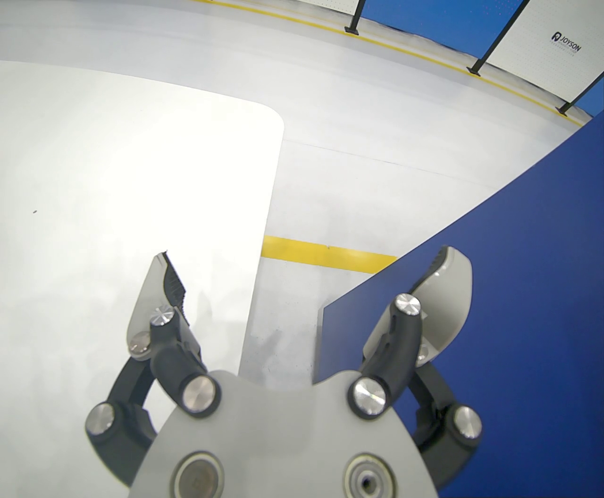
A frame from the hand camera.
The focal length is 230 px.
- What distance separates the dark blue flat panel @ [519, 306] from the large white rounded-corner table @ [118, 165], in mm? Digits only.
= 419
- Which has the lower depth value, point [250, 155] or the dark blue flat panel @ [519, 306]?
= dark blue flat panel @ [519, 306]
- Tell me how far into the scene point [324, 19] sits, measured from the camera. I need it in mm. Digits only.
= 2075
- How far into the scene is the large white rounded-corner table @ [118, 165], counting from the camera, in mm? Digits only.
= 257
